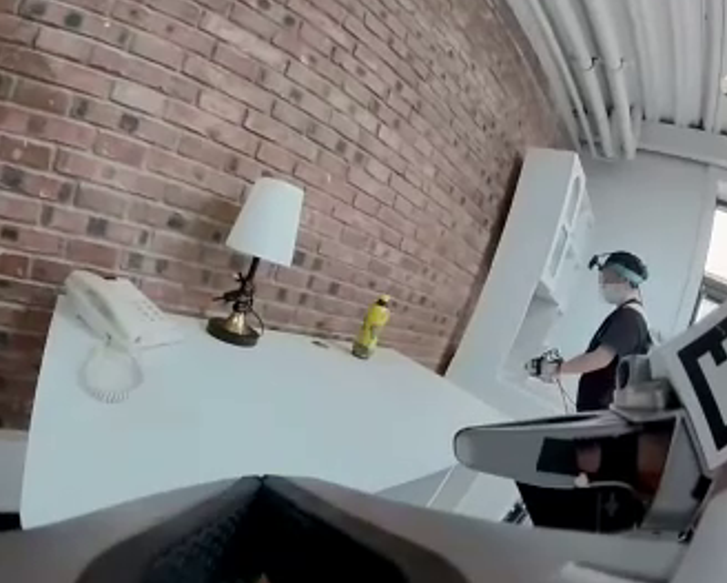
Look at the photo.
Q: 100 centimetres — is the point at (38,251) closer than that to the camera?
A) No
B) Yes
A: B
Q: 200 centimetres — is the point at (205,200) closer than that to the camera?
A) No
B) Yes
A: B
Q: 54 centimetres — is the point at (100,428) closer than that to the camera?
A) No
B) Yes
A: B
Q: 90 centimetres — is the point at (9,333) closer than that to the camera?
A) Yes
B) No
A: A
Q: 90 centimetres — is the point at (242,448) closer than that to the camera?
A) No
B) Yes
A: B
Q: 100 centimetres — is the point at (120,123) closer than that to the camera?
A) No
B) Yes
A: B
